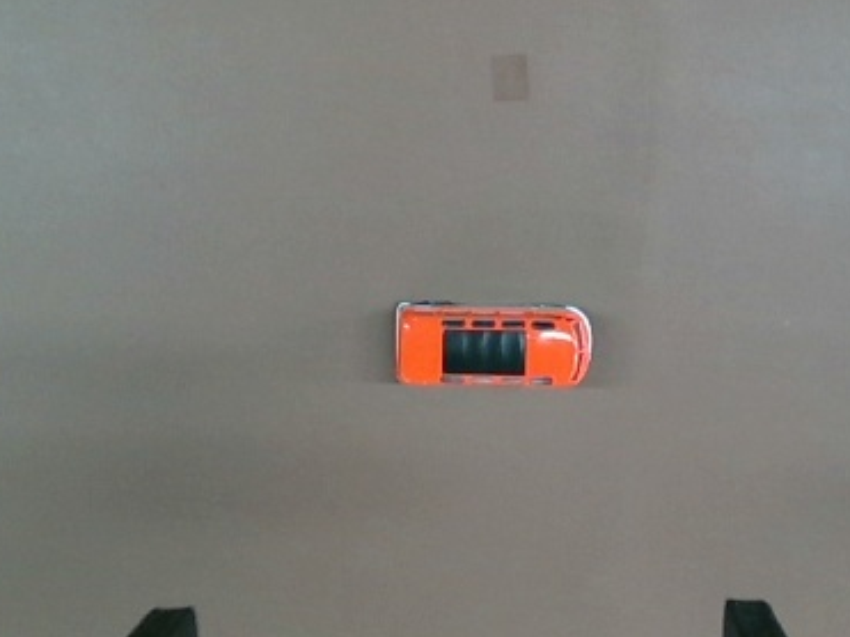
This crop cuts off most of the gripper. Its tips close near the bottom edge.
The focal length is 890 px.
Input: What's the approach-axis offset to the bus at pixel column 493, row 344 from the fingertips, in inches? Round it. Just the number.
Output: 15
